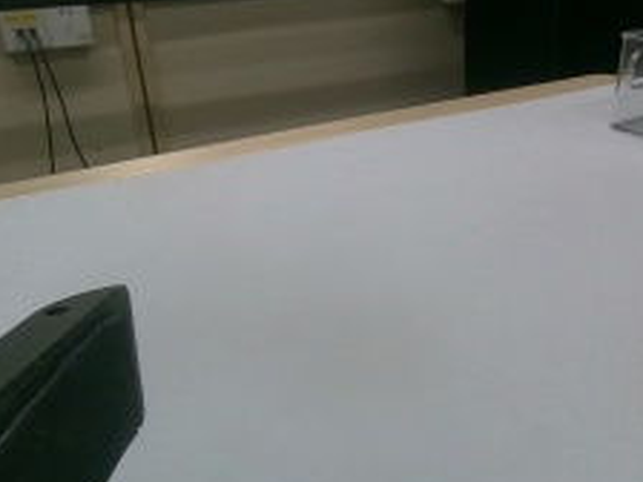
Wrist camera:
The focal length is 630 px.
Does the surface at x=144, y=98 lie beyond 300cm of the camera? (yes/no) no
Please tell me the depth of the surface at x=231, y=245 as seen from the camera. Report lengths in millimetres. around 341mm
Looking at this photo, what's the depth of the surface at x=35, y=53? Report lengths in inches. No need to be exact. around 54in
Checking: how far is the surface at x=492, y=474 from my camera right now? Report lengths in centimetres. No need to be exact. around 19cm
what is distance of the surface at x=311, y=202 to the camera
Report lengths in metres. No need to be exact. around 0.39m
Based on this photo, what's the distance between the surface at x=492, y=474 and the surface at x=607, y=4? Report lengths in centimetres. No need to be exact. around 144cm
